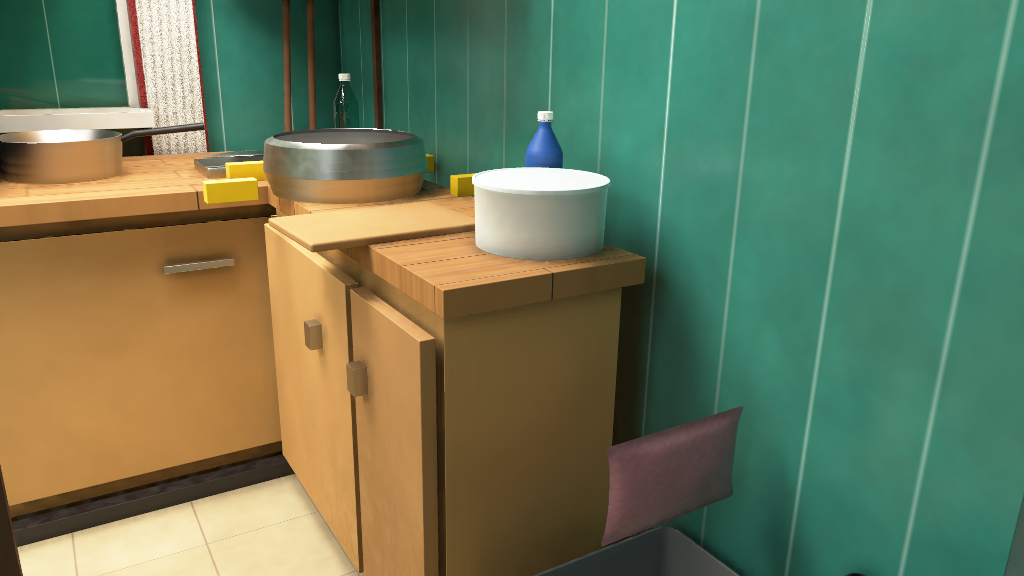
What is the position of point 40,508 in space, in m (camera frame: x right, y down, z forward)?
(-1.272, 0.595, 2.092)

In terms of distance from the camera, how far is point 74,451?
207.3cm

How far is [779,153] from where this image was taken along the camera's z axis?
1271 millimetres

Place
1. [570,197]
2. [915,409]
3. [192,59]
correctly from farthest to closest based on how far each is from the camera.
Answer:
[192,59], [570,197], [915,409]

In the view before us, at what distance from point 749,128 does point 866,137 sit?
0.22 meters

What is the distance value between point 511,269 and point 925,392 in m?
0.67

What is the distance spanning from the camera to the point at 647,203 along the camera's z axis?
1.56 meters

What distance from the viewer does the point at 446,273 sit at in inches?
51.91

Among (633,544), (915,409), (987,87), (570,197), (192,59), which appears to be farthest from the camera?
(192,59)

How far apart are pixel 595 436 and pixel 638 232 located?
0.42 meters

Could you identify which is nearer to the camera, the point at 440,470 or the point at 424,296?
the point at 424,296

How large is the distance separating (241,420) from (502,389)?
3.975 feet

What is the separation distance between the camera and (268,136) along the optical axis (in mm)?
2876

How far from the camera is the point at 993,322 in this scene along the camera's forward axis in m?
1.02

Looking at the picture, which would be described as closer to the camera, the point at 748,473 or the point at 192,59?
the point at 748,473

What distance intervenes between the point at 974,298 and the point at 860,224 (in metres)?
0.19

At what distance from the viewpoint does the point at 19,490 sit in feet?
6.65

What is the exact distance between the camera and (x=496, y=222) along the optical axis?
1415 mm

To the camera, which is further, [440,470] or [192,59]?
[192,59]

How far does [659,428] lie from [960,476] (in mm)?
635

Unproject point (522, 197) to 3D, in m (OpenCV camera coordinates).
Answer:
(0.019, -0.160, 1.374)

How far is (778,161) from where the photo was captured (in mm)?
1275

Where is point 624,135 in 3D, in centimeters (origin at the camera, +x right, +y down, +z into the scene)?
(23.2, -31.4, 159.6)
